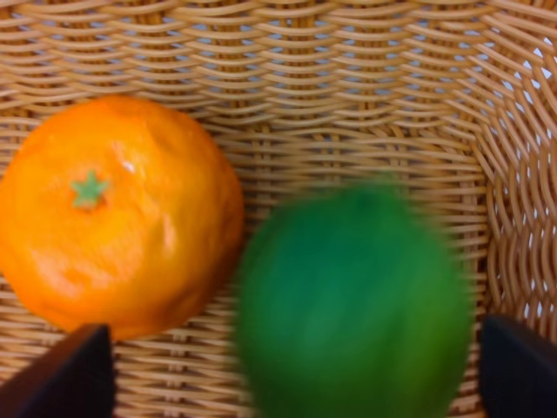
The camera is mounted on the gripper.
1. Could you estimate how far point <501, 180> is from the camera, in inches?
Along the camera's viewing axis, point <501, 180> is 7.9 inches out.
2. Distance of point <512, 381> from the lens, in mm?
From the viewpoint of this photo, point <512, 381> is 108 millimetres away.
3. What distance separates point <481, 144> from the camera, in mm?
Measured from the camera, point <481, 144> is 205 millimetres away.
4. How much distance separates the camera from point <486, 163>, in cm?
The distance from the camera to point <486, 163> is 20.7 centimetres.
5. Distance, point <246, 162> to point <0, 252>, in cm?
The 3D distance between point <246, 162> and point <0, 252> comes to 9.4 centimetres.
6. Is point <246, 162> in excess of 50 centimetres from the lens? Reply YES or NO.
NO.
